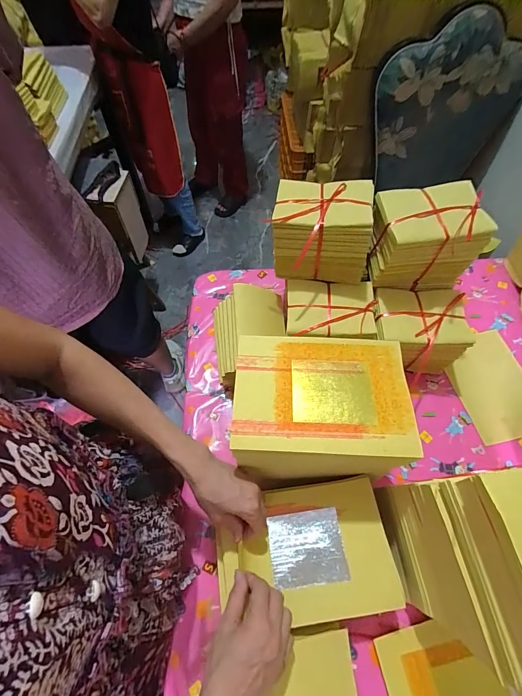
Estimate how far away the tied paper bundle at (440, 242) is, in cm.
59.2
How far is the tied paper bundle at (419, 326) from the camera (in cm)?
65.1
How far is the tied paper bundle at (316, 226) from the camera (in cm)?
59.7
